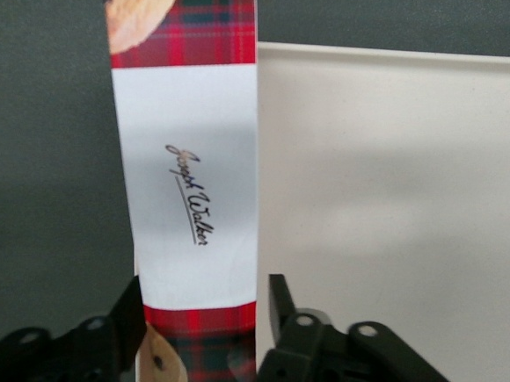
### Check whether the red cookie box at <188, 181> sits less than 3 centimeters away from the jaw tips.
No

